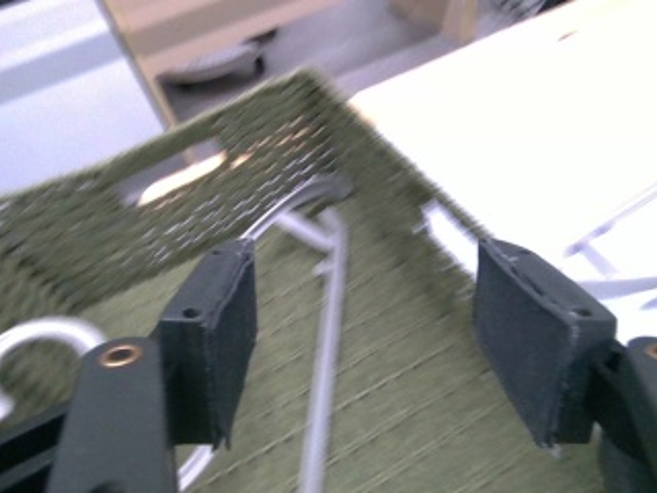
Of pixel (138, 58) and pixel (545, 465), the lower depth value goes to pixel (545, 465).
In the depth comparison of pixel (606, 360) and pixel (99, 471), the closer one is pixel (99, 471).
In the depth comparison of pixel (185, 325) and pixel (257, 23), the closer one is pixel (185, 325).
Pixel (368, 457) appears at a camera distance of 0.25m.
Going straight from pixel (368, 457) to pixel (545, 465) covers 0.09m.
